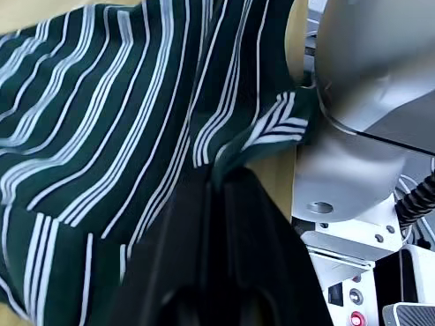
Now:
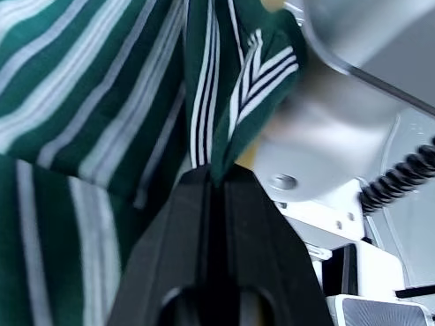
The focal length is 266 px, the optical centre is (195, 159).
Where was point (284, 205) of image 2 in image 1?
[325, 225]
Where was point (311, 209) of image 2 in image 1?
[351, 227]
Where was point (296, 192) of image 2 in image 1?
[332, 214]
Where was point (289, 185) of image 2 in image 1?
[326, 209]
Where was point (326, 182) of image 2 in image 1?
[357, 205]
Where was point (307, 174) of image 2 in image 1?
[340, 199]
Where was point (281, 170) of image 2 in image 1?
[316, 198]
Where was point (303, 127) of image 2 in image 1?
[328, 164]
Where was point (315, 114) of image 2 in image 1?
[337, 154]
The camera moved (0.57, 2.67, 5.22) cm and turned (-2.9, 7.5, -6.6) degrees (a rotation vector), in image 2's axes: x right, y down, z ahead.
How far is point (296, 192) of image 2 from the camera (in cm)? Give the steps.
In image 1: (332, 214)
Lens distortion: small
Corrected for the turn = (332, 214) rotated by (2.9, -7.5, 6.6) degrees = (284, 210)
Shift in y = 210 − 192 = 18 px
Pixels from centre = 210 − 159 = 51 px
Depth = (focal length × move down − pixels from centre × move ahead) ÷ shift = (266 × 2.67 − 51 × 5.22) ÷ 18 = (710.22 − 266.22) ÷ 18 = 444 ÷ 18 = 24.7 cm
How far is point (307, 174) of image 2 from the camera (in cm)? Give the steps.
In image 1: (340, 199)
Lens distortion: small
Corrected for the turn = (340, 199) rotated by (2.9, -7.5, 6.6) degrees = (292, 197)
Shift in y = 197 − 174 = 23 px
Pixels from centre = 197 − 159 = 38 px
Depth = (focal length × move down − pixels from centre × move ahead) ÷ shift = (266 × 2.67 − 38 × 5.22) ÷ 23 = (710.22 − 198.36) ÷ 23 = 511.86 ÷ 23 = 22.3 cm
